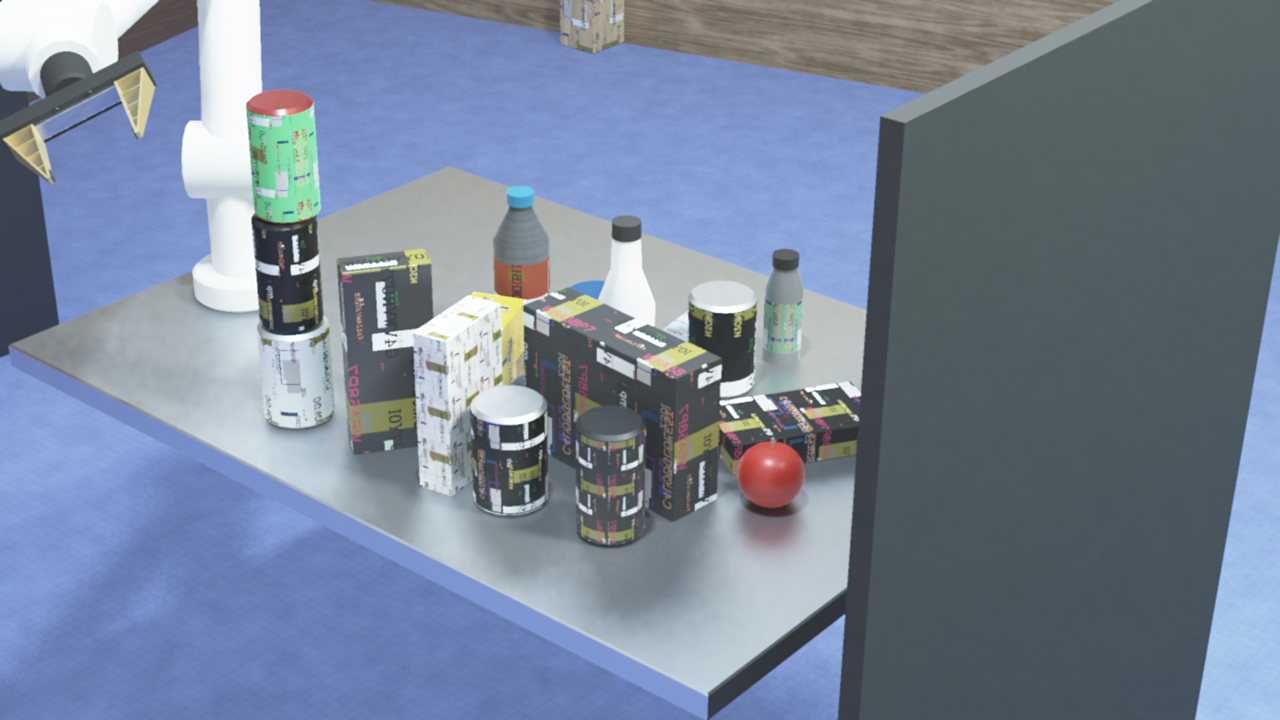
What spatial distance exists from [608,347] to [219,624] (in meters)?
1.23

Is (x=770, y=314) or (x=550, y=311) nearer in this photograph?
(x=550, y=311)

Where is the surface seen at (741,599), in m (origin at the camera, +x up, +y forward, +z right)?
(-0.220, 1.835, 0.093)

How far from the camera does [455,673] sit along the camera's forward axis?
9.329 ft

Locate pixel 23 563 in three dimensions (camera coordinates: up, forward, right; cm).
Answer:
(-31.3, 308.0, -94.9)

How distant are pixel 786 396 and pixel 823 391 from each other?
4.2 centimetres

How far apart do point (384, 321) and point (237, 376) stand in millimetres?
286

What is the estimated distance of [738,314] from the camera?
2.13m

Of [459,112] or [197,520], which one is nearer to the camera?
[197,520]

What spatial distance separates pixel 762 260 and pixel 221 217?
1927 mm

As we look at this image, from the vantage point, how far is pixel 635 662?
175.5 cm

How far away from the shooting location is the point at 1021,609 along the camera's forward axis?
178.0 cm

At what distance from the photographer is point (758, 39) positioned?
16.837 feet

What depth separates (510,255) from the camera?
7.232ft

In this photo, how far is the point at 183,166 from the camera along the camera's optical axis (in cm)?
227.8

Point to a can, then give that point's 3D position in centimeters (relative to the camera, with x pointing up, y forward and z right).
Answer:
(610,475), at (-10.8, 187.0, -2.8)

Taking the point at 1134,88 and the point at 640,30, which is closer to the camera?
the point at 1134,88

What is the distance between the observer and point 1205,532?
2.11 metres
